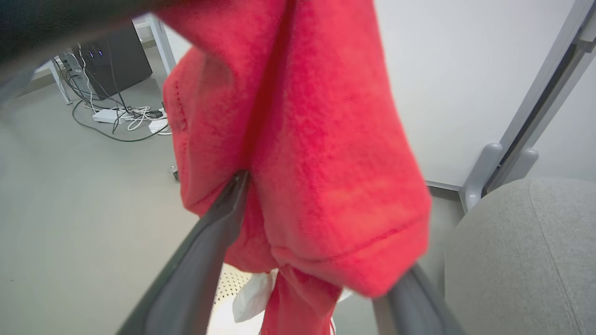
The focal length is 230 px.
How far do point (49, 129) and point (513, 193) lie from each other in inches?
78.02

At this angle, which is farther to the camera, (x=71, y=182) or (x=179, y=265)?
(x=71, y=182)

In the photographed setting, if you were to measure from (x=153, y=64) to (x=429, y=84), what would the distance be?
2338 millimetres

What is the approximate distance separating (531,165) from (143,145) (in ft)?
4.567

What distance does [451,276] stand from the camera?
1.295 feet

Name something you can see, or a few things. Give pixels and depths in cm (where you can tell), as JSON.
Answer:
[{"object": "dark box", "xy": [121, 61], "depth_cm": 155.8}, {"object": "hanging fabric", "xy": [316, 140]}]

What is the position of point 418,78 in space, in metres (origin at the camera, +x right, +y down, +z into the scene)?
(0.286, -0.202, 0.523)

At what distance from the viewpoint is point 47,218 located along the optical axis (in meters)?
0.735

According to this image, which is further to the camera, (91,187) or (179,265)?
(91,187)

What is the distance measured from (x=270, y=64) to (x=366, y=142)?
1.48 inches

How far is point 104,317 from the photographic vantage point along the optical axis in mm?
502

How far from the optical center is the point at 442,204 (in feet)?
2.341

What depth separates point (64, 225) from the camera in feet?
2.329

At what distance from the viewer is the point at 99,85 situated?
4.564 ft

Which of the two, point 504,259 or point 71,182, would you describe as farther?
point 71,182

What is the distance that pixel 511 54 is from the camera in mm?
431

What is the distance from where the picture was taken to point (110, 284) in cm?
56.0

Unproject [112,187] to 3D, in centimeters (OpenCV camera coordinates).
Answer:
(-68.9, 8.4, 84.0)
